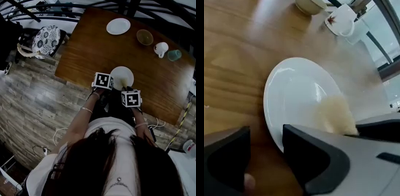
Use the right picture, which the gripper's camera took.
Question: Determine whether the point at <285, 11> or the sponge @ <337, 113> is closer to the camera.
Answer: The sponge @ <337, 113>

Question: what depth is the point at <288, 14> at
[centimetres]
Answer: 22.0 centimetres

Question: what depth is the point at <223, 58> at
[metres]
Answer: 0.101 metres

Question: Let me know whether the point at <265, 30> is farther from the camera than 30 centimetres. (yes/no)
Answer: No

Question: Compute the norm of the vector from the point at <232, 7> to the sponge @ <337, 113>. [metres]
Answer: 0.237 metres

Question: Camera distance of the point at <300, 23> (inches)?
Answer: 9.2 inches

